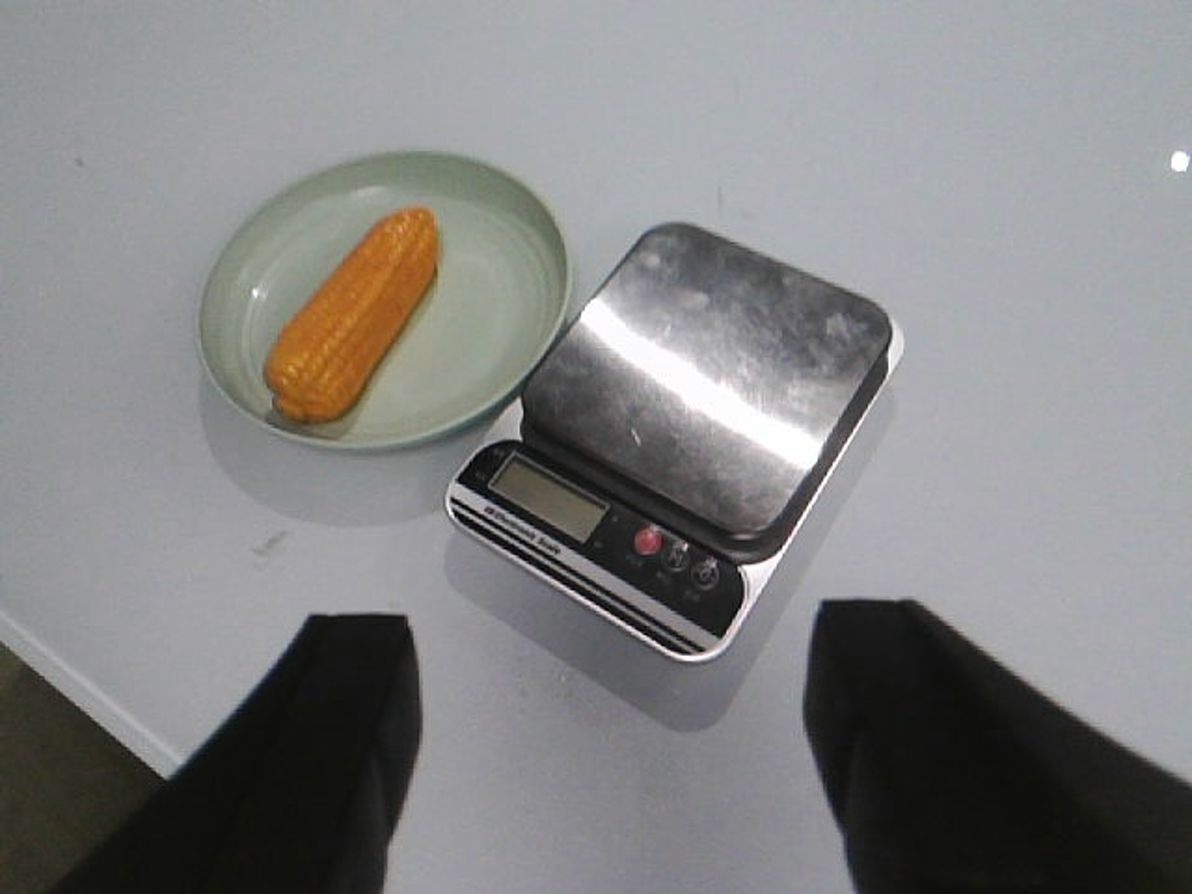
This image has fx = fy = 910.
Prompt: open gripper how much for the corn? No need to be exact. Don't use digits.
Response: Four centimetres

